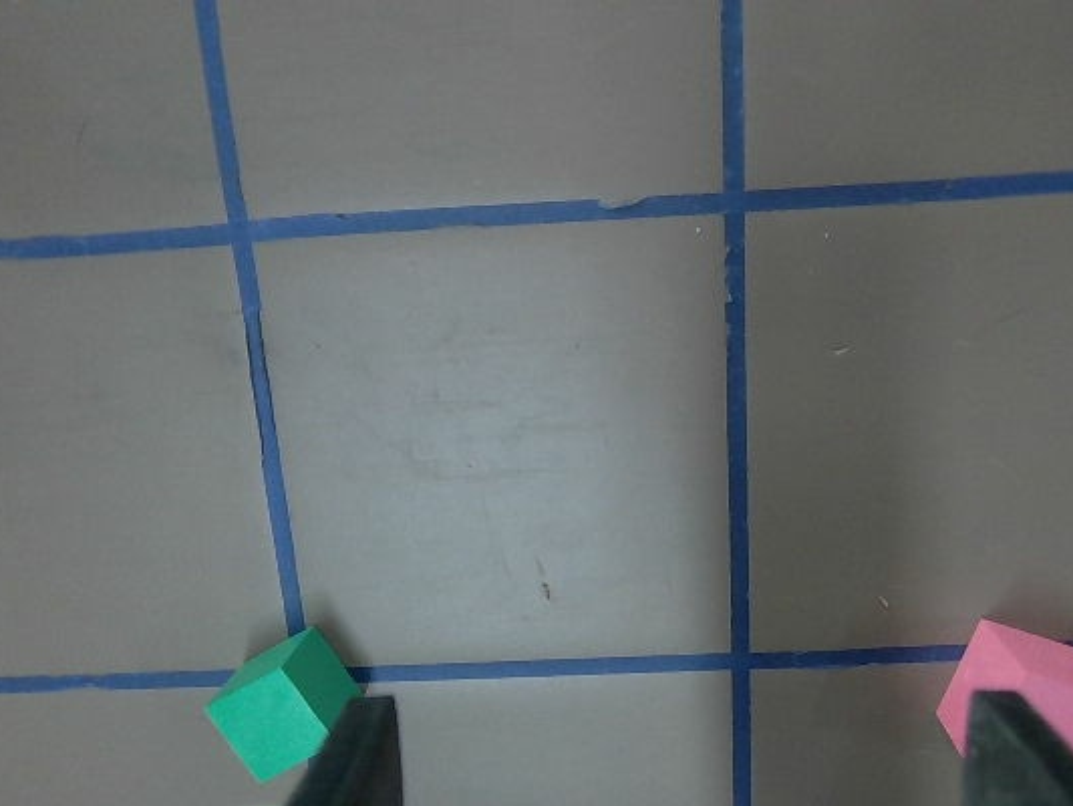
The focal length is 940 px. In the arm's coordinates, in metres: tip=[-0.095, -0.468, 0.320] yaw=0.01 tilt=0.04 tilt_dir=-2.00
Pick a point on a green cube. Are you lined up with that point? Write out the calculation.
Green cube: pixel (278, 698)
Where the gripper would land: (662, 403)
Error right in the image ~ -0.188 m
Error up in the image ~ -0.134 m
Image right, in the arm's axes = (cos(yaw), sin(yaw)) = (cos(0.01), sin(0.01)) = (1.000, 0.010)
Image up, in the arm's axes = (-sin(yaw), cos(yaw)) = (-0.010, 1.000)
Move = error right * image right + error up * image up = -0.188 * (1.000, 0.010) + (-0.134) * (-0.010, 1.000) = (-0.187, -0.136) m
New position = tip + move = (-0.095, -0.468) + (-0.187, -0.136) = (-0.282, -0.604) m
Length of the move = sqrt((-0.187)**2 + (-0.136)**2) = 0.231 m
Lined up (within 0.02 m)? 0.231 >= 0.02, so no
